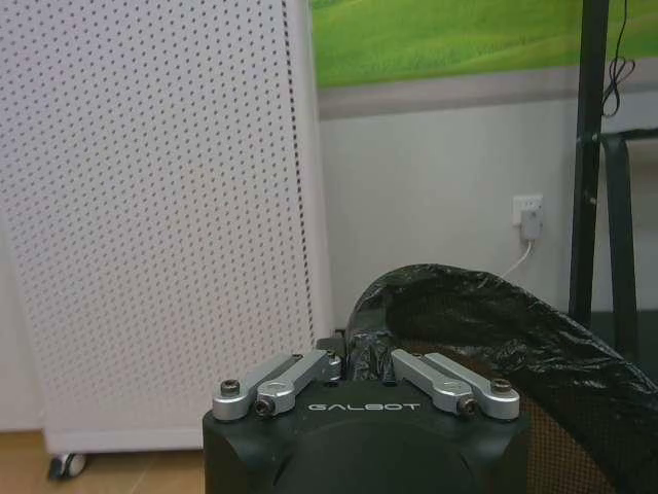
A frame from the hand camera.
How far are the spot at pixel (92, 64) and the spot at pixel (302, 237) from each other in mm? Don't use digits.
four hundred twenty-three millimetres

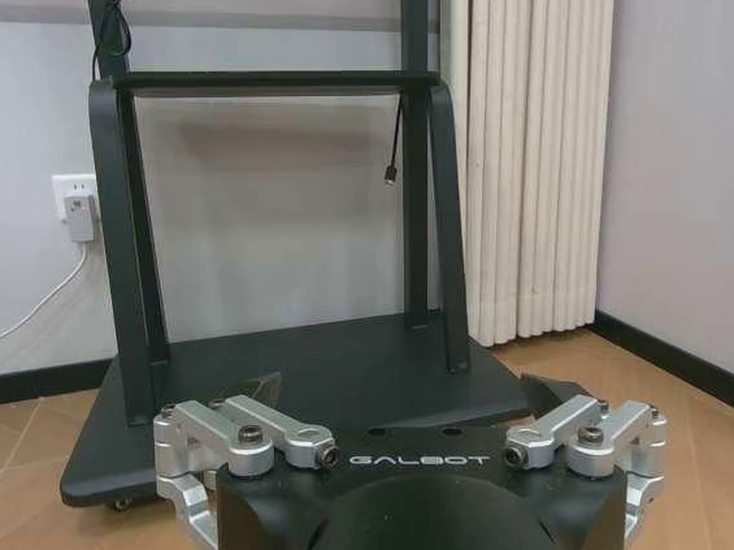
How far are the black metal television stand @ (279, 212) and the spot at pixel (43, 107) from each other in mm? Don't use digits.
four hundred fifty-five millimetres

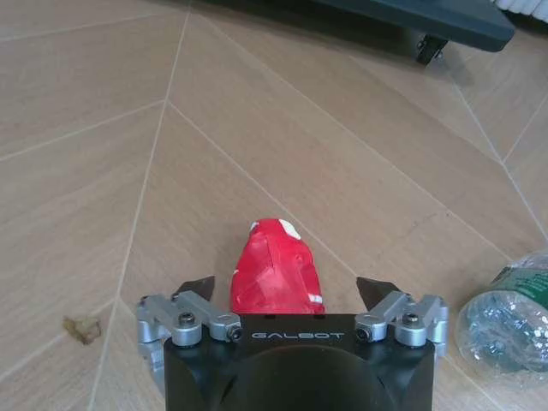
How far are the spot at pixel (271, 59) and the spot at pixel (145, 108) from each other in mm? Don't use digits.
one hundred seventy-nine millimetres

